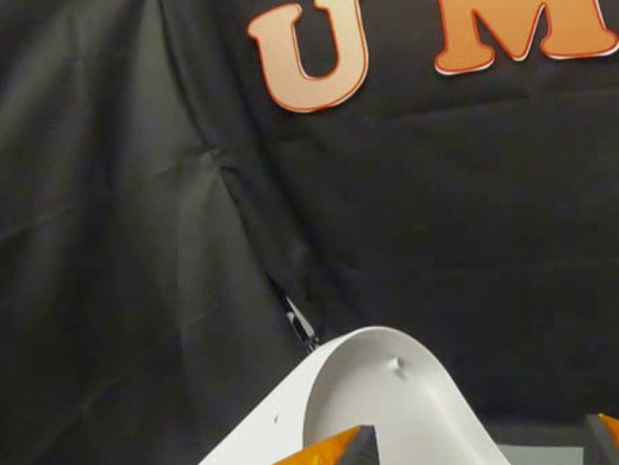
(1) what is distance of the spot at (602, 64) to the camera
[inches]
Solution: 27 inches
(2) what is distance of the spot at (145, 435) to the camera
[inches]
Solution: 36 inches
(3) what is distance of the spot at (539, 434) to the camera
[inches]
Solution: 40 inches
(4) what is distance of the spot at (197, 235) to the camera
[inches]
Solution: 44 inches
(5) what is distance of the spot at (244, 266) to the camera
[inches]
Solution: 45 inches
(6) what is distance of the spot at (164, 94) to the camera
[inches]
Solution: 44 inches
